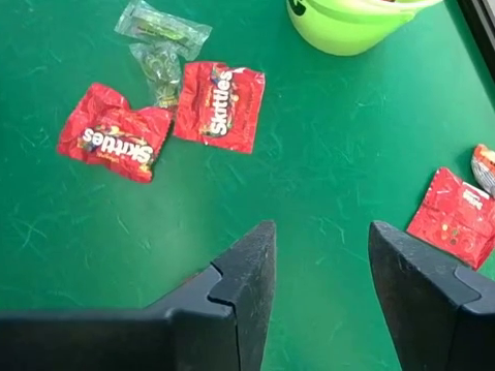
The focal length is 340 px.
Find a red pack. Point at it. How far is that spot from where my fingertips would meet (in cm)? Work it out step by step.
Where the fingertips would meet: pixel (330, 239), depth ~ 10.9 cm
Red pack: pixel (113, 136), depth ~ 28.4 cm
Ahead = object depth - fingertip depth = 28.4 - 10.9 = 17.5 cm
Right of the fingertips ~ -16.7 cm
Down from the fingertips ~ -5.7 cm
Total distance = sqrt(ahead**2 + right**2 + down**2) = sqrt(17.5**2 + (-16.7)**2 + (-5.7)**2) = 24.9 cm
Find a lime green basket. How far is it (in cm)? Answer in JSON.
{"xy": [343, 25], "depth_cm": 27.2}
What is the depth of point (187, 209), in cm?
30.4
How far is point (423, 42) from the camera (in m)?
0.368
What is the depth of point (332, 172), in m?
0.334
